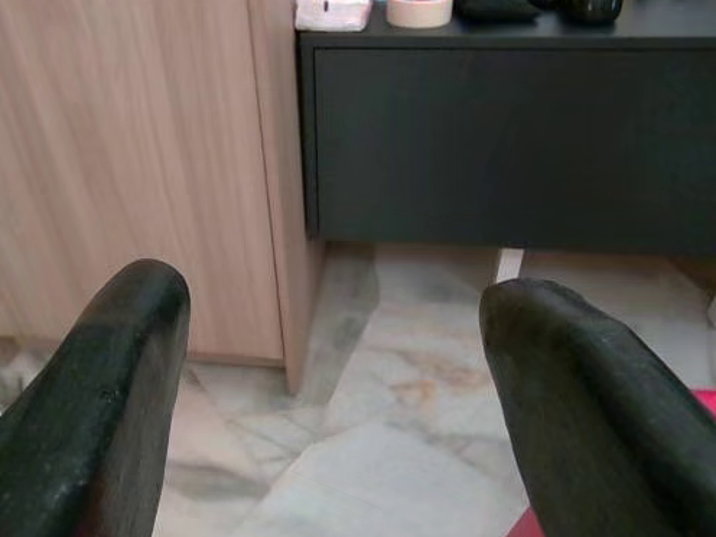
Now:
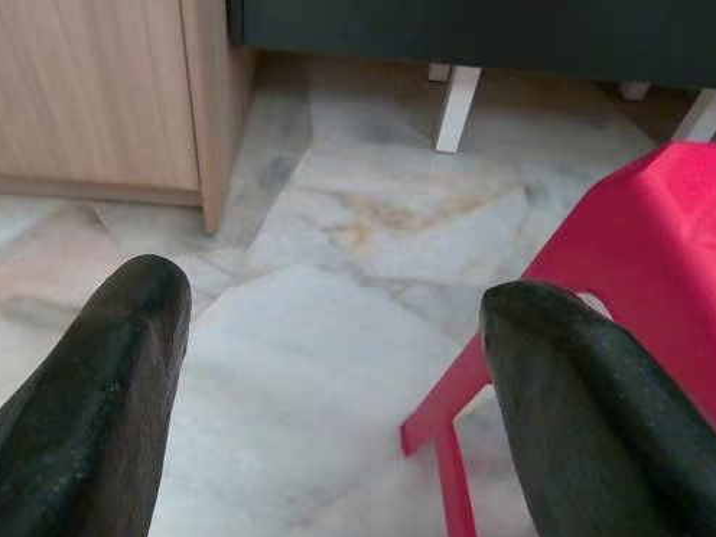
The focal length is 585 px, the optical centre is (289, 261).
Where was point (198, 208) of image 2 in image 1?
[281, 369]
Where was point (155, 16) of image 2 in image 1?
[251, 236]
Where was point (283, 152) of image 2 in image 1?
[353, 313]
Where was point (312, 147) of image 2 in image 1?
[379, 308]
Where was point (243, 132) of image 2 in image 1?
[318, 294]
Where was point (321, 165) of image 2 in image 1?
[387, 324]
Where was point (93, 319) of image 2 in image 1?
on the gripper
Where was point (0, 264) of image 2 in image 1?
hidden
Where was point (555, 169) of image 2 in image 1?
hidden
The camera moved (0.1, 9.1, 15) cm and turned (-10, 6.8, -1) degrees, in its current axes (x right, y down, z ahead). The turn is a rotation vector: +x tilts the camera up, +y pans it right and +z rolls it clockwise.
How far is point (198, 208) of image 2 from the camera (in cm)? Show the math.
Match in image 1: (281, 369)
Lens distortion: small
With the camera's turn undone = (281, 369) rotated by (10, -6.8, 1) degrees = (211, 265)
Parallax in y = 265 - 208 = 57 px
Pixels from centre = 265 - 261 = 4 px
Depth = (focal length * move down - pixels from centre * move ahead) / parallax = (585 * 9.1 - 4 * 15) / 57 = (5323.5 - 60) / 57 = 5263.5 / 57 = 92.3 cm
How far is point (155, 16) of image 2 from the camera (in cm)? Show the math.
Match in image 1: (251, 236)
Lens distortion: small
With the camera's turn undone = (251, 236) rotated by (10, -6.8, 1) degrees = (180, 129)
Parallax in y = 129 - 16 = 113 px
Pixels from centre = 129 - 261 = -132 px
Depth = (focal length * move down - pixels from centre * move ahead) / parallax = (585 * 9.1 - (-132) * 15) / 113 = (5323.5 - (-1980)) / 113 = 7303.5 / 113 = 64.6 cm
